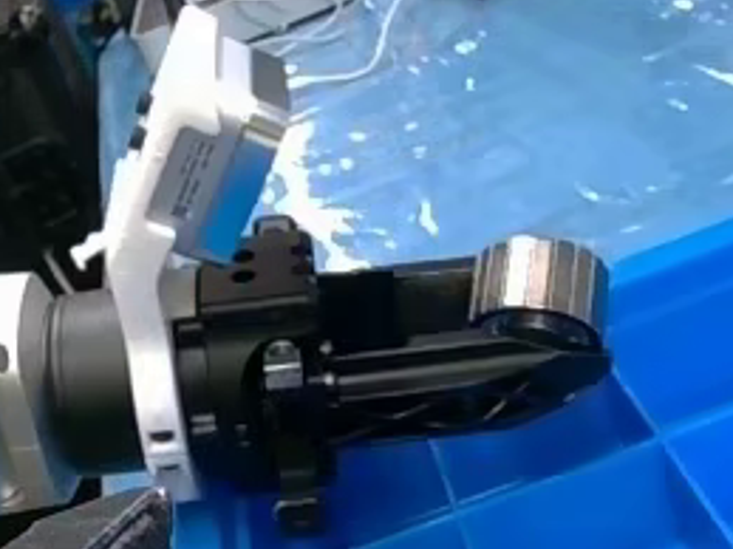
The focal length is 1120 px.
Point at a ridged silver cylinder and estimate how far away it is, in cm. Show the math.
Position in the image: (539, 281)
Edges: (473, 276), (605, 292)
Size in the image = sqrt((605 - 473)^2 + (292 - 276)^2) = 133 px
Actual size: about 3.2 cm
Distance from the camera = focal length * actual size / size in the image = 1120 * 3.2 / 133 = 26.9 cm
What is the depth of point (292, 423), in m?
0.259
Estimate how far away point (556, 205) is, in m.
0.487
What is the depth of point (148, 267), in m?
0.245
